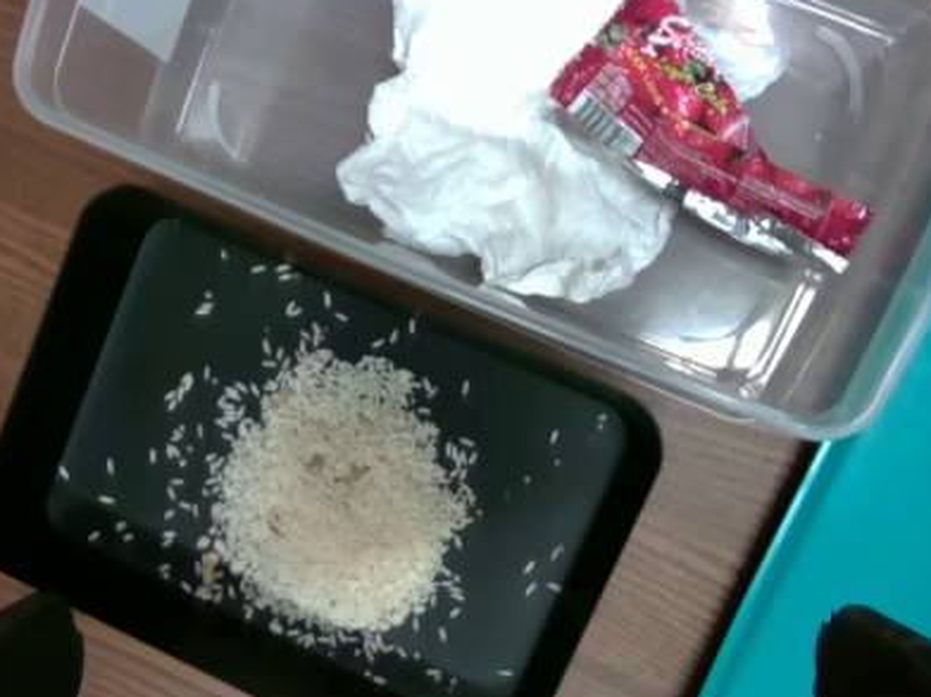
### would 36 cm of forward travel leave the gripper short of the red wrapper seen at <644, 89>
no

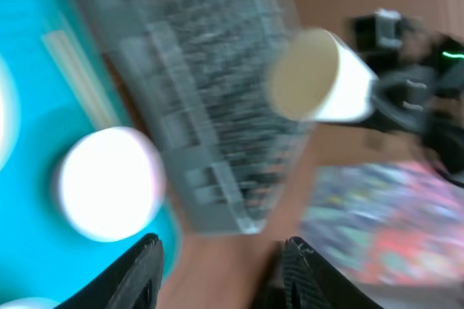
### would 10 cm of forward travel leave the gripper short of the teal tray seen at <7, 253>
yes

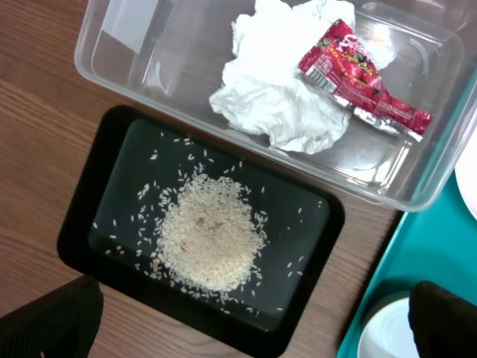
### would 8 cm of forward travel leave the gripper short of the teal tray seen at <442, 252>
yes

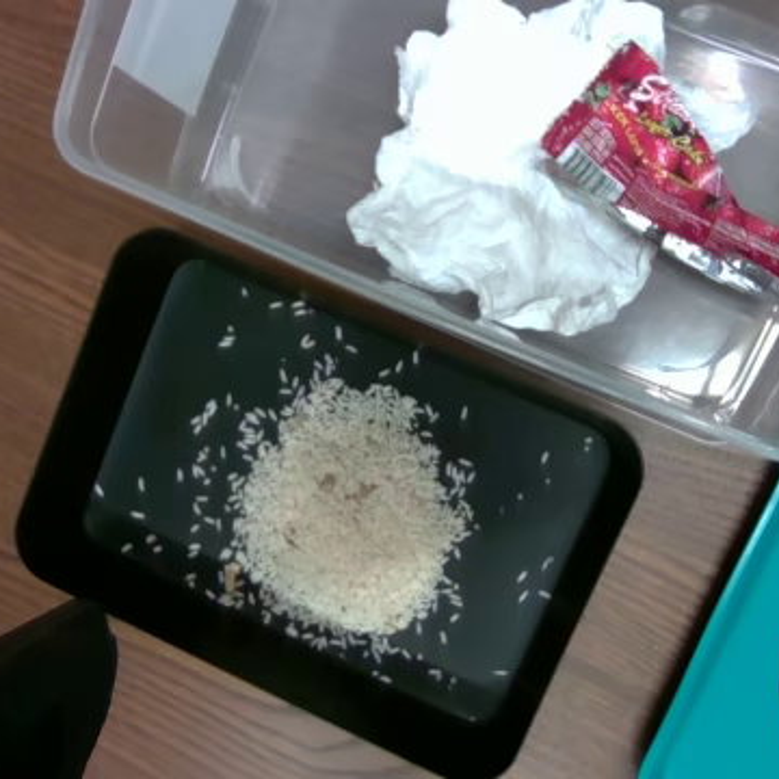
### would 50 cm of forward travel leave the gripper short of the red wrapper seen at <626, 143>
no

